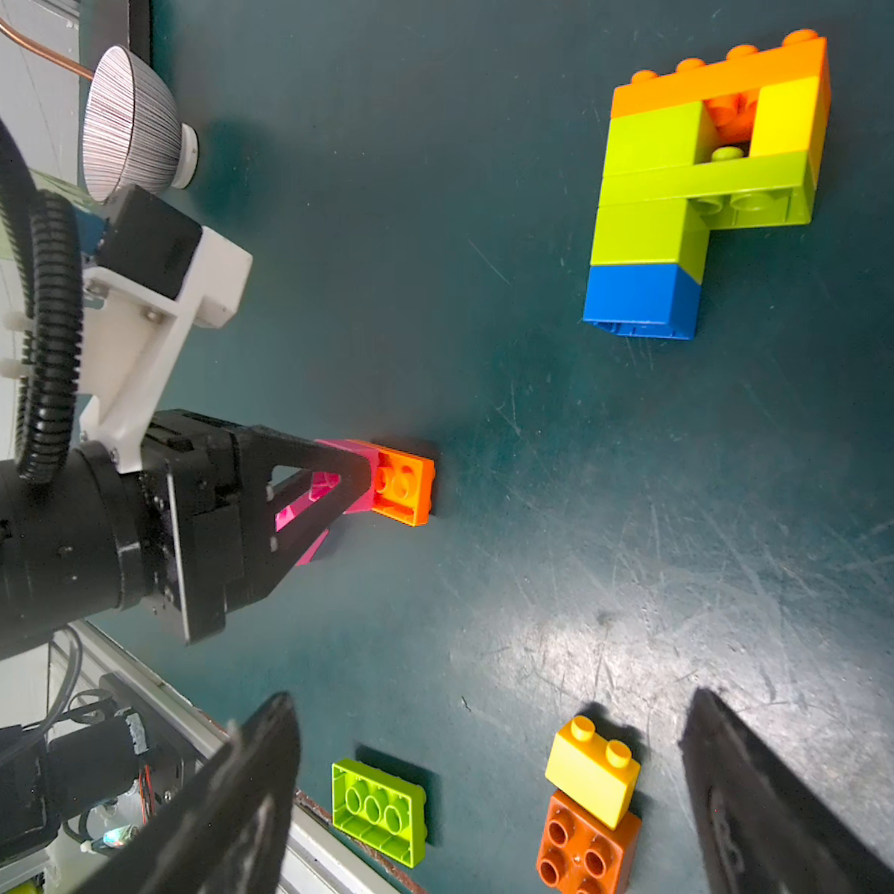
Q1. Are my finger tips less than 16 cm off from the lime oblong brick at (379, 807)? (Y/N)
A1. N.

